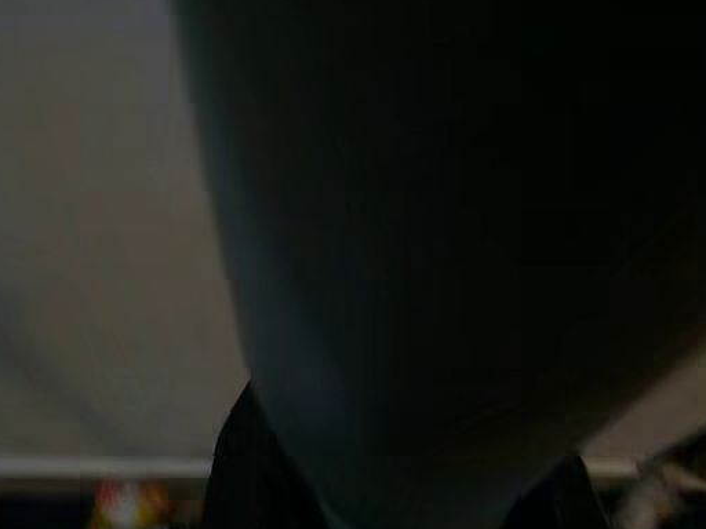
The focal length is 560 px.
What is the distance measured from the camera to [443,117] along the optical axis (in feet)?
0.148

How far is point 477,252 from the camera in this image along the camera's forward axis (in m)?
0.049

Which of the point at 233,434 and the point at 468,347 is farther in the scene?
the point at 233,434

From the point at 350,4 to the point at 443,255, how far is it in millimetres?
23

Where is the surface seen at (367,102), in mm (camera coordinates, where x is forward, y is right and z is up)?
(47, 1, 14)

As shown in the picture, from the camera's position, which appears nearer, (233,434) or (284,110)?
(284,110)

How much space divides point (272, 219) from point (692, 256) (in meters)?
0.039

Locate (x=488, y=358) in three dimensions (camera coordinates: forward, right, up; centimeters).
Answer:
(5.3, 1.3, -0.9)

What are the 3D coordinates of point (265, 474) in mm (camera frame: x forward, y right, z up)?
(68, -11, -26)

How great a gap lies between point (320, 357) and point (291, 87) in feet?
0.090

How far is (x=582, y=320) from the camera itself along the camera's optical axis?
51mm

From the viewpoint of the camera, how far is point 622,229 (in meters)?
0.046

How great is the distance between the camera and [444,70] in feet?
0.145

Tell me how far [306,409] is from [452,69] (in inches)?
1.58

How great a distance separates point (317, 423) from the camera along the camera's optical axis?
0.211ft

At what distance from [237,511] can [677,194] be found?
5.4 centimetres

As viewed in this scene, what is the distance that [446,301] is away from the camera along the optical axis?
0.167 feet

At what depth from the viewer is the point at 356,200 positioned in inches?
1.98

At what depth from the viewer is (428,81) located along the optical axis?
4.5cm
